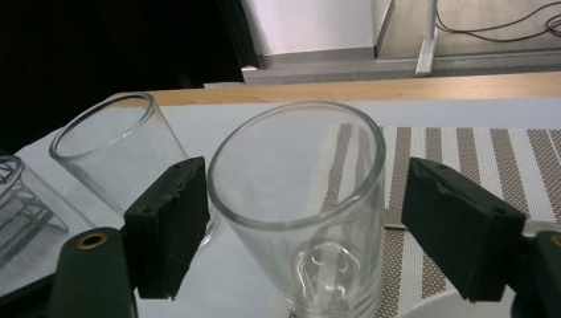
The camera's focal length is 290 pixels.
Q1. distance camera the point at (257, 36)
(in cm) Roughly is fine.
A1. I'd say 180 cm.

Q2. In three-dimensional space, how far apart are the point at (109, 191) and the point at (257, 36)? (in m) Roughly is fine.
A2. I get 1.82 m.

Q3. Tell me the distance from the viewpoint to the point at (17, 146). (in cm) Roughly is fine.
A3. Roughly 97 cm from the viewpoint.

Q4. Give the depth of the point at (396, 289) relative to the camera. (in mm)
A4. Estimated at 161 mm.

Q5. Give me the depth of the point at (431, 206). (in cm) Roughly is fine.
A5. It's about 8 cm away.

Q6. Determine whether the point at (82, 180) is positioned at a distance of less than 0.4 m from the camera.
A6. yes

